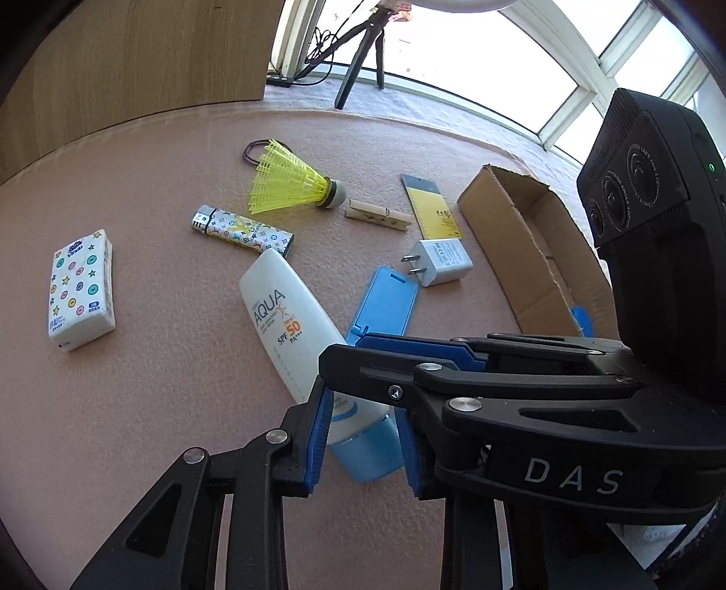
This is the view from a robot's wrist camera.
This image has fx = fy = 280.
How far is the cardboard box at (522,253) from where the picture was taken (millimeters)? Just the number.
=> 232
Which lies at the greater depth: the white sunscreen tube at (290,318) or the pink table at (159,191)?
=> pink table
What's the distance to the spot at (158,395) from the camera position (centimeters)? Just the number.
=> 13.0
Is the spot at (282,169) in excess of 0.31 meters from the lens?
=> No.
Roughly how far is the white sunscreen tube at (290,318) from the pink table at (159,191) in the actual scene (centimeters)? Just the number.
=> 19.0
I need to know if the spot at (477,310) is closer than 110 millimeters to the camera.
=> No.
